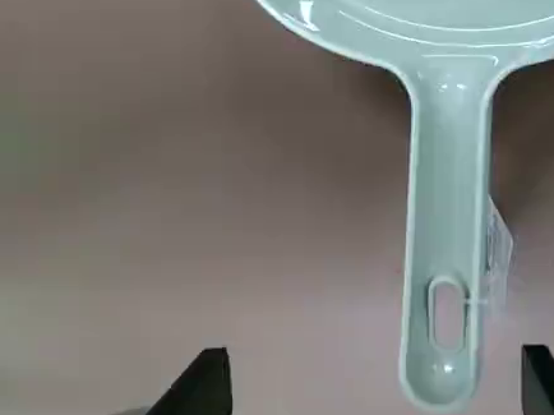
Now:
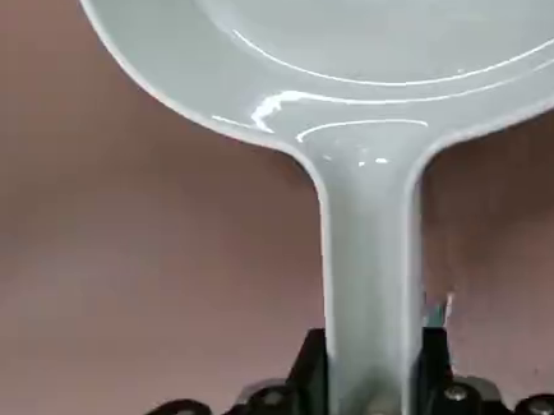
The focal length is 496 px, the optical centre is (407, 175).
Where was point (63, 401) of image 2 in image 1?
[144, 310]
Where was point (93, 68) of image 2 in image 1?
[173, 11]
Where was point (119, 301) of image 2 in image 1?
[193, 218]
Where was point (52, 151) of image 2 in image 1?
[137, 86]
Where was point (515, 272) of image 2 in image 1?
[535, 172]
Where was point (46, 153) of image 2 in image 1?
[132, 89]
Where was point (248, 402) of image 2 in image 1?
on the gripper
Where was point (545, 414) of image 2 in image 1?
on the gripper
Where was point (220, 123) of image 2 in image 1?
[298, 30]
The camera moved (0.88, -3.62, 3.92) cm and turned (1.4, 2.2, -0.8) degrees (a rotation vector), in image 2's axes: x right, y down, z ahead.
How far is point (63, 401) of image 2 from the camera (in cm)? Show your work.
Match in image 1: (144, 310)
Lens distortion: small
Corrected for the turn = (144, 310) rotated by (-1.4, -2.2, 0.8) degrees = (115, 322)
Disparity in y = 322 − 401 = -79 px
Pixels from centre = 322 − 175 = 147 px
Depth = (focal length × move down − pixels from centre × move ahead) ÷ disparity = (496 × (-3.62) − 147 × 3.92) ÷ (-79) = (-1795.52 − 576.24) ÷ (-79) = -2371.76 ÷ (-79) = 30.0 cm
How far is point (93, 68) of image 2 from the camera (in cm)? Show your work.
Match in image 1: (173, 11)
Lens distortion: small
Corrected for the turn = (173, 11) rotated by (-1.4, -2.2, 0.8) degrees = (154, 18)
Disparity in x = 154 − 93 = 61 px
Pixels from centre = 154 − 407 = -253 px
Depth = (focal length × move right − pixels from centre × move ahead) ÷ disparity = (496 × 0.88 − (-253) × 3.92) ÷ 61 = (436.48 − (-991.76)) ÷ 61 = 1428.24 ÷ 61 = 23.4 cm
